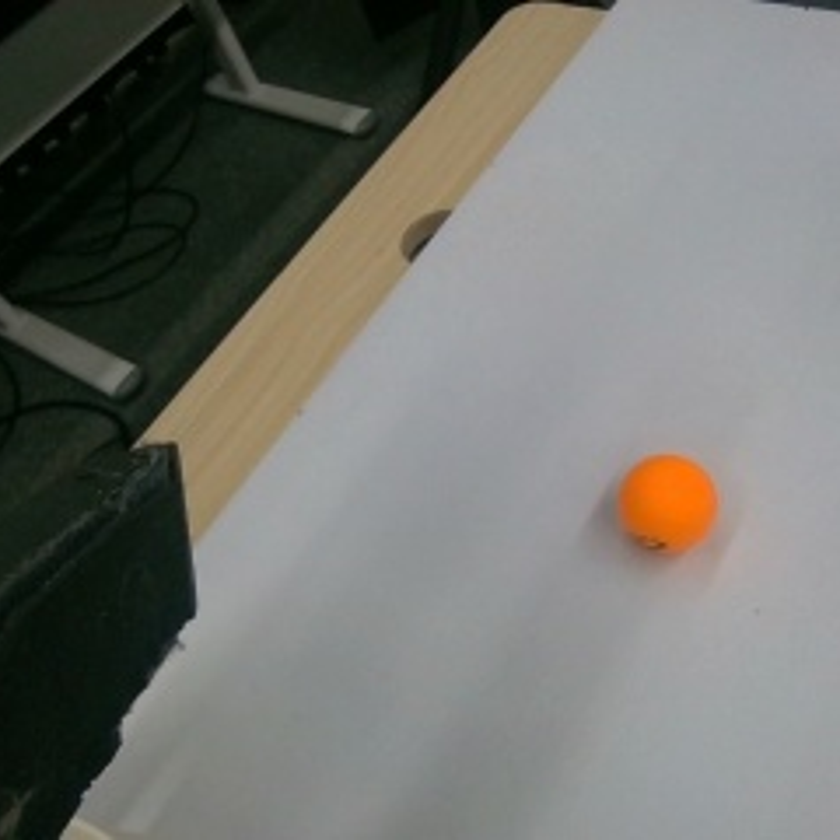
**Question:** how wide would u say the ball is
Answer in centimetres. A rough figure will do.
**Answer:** 4

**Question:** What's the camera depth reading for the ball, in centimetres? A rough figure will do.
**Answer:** 30

